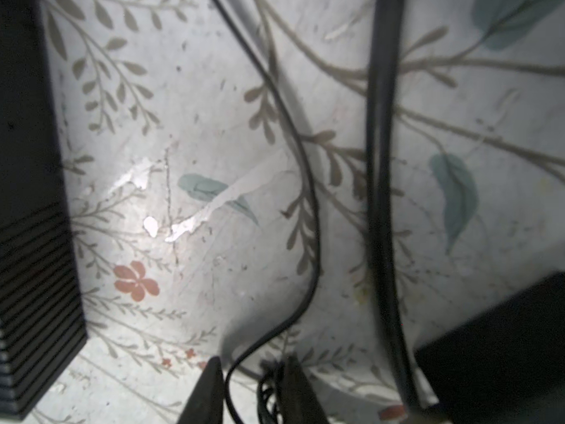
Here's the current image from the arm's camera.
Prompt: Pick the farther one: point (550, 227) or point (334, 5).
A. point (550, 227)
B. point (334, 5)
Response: A

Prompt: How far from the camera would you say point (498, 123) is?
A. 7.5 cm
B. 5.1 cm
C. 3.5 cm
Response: A

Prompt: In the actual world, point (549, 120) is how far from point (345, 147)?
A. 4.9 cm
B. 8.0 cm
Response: A

